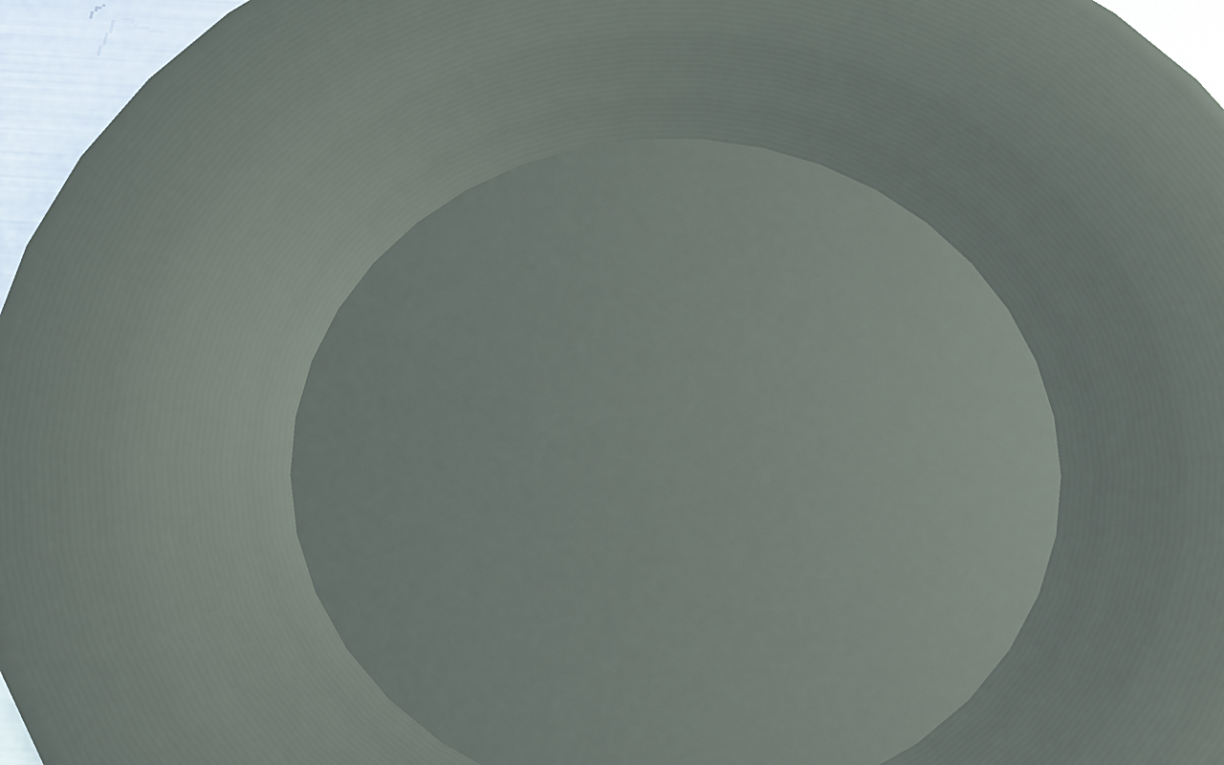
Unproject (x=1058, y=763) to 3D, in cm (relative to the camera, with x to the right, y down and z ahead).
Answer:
(6.0, 5.1, 29.1)

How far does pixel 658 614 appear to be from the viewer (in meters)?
0.309

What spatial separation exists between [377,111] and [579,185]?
35 mm

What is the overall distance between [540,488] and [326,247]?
0.175 ft

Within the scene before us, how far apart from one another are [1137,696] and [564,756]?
79 mm

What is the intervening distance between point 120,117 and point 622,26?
0.269ft

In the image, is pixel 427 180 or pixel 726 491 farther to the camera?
pixel 427 180

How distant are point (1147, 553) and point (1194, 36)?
0.344 feet

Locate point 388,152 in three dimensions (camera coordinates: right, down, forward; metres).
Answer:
(-0.036, -0.037, 0.345)

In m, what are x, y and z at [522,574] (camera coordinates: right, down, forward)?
(-0.013, 0.028, 0.312)

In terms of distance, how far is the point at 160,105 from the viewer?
33.8 centimetres

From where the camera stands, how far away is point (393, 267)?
0.339 m

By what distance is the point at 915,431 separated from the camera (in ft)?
1.063

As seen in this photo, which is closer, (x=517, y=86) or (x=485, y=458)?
(x=485, y=458)

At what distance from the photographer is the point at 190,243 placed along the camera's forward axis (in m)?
0.331

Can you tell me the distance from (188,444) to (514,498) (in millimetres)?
48

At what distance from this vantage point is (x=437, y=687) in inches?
11.94

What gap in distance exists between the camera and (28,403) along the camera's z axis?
31.1 centimetres

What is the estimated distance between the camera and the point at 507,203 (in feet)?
1.133

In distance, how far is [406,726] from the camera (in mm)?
300
